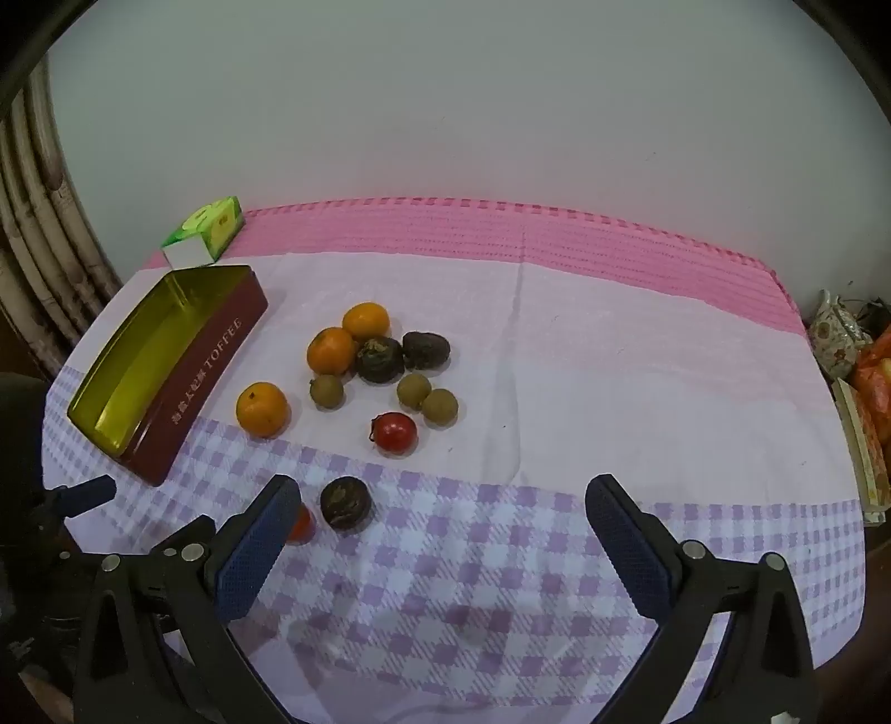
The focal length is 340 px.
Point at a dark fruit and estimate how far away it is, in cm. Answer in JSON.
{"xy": [378, 358], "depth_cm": 25.5}
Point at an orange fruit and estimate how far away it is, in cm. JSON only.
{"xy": [261, 408], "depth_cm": 22.3}
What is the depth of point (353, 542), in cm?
19.2
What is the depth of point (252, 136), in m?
0.404
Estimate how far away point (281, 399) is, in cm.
23.7
